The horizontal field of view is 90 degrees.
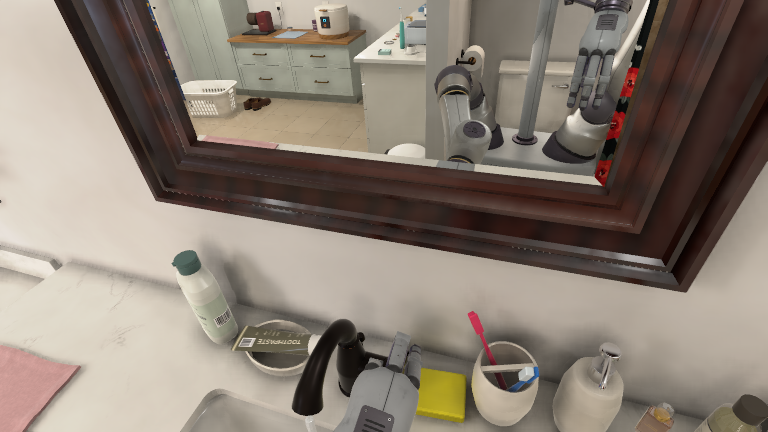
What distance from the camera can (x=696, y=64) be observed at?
0.294 meters

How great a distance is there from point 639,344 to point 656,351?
0.075 feet

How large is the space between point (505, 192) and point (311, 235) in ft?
1.003

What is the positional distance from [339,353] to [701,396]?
0.509 metres

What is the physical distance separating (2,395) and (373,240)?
0.688m

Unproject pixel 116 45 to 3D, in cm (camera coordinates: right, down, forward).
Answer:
(-32.0, -20.4, 46.3)

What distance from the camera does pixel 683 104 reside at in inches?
12.25

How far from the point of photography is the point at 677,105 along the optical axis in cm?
31.5

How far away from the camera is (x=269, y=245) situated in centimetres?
64.1

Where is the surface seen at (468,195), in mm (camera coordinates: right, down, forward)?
(94, -23, 432)

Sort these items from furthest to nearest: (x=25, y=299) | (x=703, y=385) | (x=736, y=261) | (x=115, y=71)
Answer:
(x=25, y=299) → (x=703, y=385) → (x=115, y=71) → (x=736, y=261)

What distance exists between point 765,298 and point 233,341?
30.14 inches

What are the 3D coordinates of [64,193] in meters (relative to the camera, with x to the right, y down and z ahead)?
(-0.617, -0.043, 0.748)

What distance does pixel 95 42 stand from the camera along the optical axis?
456 mm

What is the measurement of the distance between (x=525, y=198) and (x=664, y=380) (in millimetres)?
369

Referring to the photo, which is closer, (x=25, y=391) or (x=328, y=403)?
(x=328, y=403)

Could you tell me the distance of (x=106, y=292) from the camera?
834 millimetres

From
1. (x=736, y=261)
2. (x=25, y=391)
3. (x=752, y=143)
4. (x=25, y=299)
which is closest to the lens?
(x=752, y=143)

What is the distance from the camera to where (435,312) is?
0.609 m

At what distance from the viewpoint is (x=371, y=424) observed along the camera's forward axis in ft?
1.209

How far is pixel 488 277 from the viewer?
0.529m

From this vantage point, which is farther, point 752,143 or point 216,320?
point 216,320

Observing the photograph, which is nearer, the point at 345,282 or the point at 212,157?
the point at 212,157
